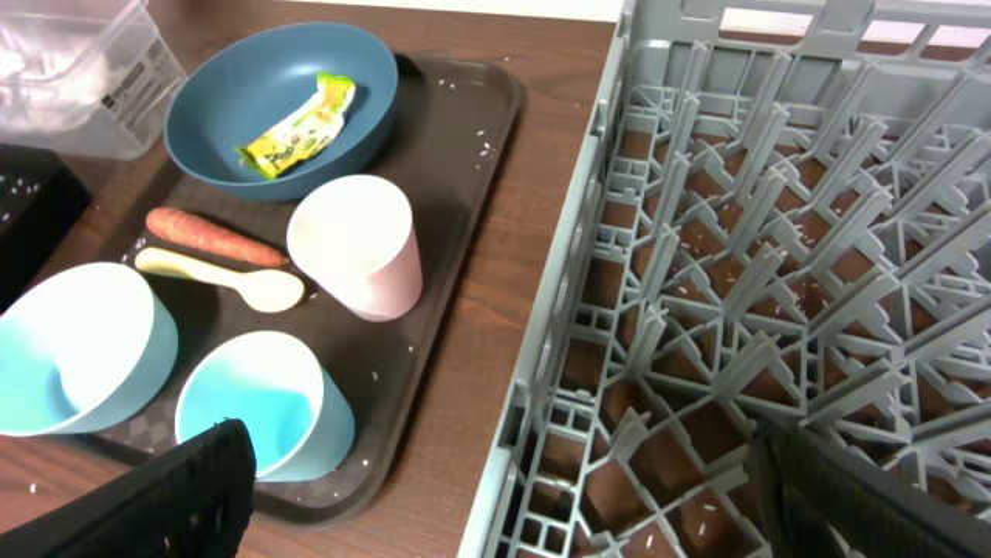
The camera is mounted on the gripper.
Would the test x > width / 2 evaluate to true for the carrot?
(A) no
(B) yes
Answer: A
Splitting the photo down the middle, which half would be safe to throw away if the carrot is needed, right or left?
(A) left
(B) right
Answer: B
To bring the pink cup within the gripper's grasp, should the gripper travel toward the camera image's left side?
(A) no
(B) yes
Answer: B
